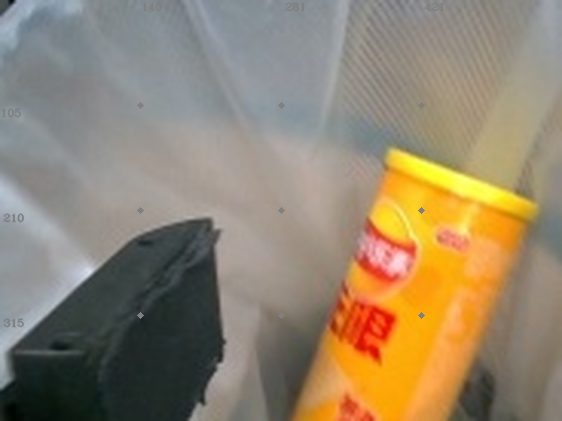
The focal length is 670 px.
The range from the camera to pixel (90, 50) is 21.0 centimeters.
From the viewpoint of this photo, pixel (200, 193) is 25.9 centimeters away.
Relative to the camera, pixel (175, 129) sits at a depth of 24.3 centimeters.
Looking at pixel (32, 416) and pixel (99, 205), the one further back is pixel (99, 205).
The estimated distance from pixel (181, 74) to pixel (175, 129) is 1.9 centimeters.
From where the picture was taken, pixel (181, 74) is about 23.6 centimeters away.
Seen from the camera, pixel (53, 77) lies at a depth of 20.1 centimeters.
